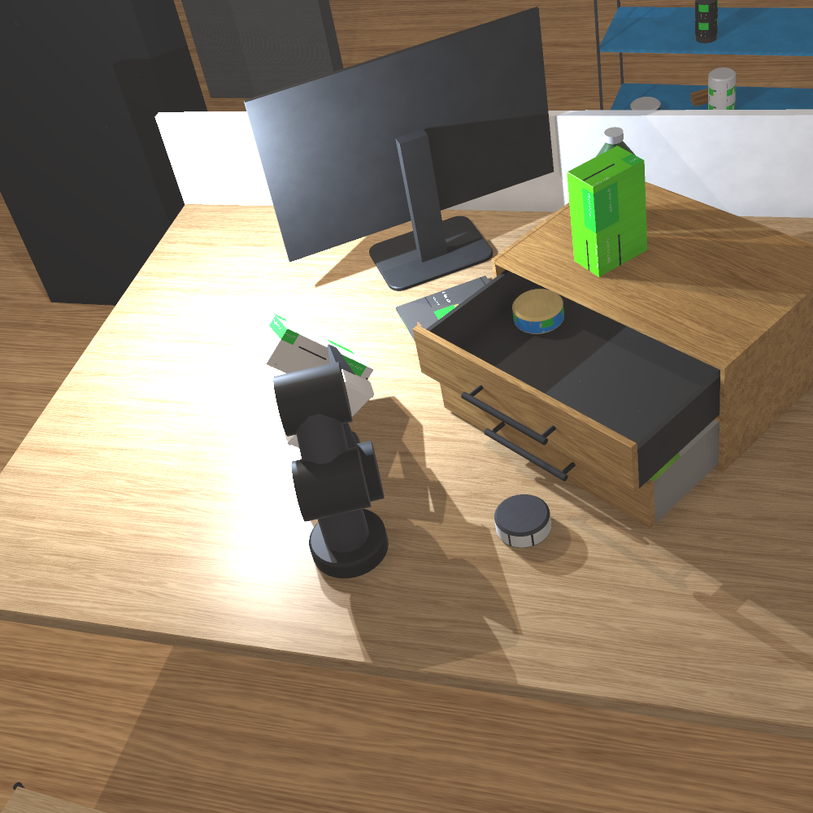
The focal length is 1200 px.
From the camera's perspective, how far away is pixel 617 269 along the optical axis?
1925 mm

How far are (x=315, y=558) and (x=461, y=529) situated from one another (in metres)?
0.230

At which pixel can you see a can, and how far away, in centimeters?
(538, 311), 198.7 centimeters

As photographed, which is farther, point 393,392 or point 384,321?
point 384,321

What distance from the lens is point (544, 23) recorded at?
16.519 ft

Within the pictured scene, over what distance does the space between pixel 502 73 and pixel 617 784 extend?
1.448 metres

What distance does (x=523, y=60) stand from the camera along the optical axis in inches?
87.05

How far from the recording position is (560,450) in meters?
1.793

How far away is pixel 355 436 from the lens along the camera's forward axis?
187.3cm

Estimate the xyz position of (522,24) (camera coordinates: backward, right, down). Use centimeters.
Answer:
(-216.5, 20.9, -68.8)

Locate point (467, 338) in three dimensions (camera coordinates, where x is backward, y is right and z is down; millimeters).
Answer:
(-2010, 101, -114)

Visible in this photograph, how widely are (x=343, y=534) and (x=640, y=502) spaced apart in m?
0.443

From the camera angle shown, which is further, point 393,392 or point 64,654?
point 64,654

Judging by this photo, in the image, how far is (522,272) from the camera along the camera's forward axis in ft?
6.430

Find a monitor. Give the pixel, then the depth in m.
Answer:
[407,146], 2.208 m

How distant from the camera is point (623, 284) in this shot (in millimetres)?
1896

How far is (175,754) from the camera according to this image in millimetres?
2718

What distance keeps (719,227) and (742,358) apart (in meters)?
0.312

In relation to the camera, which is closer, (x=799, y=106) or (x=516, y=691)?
(x=516, y=691)
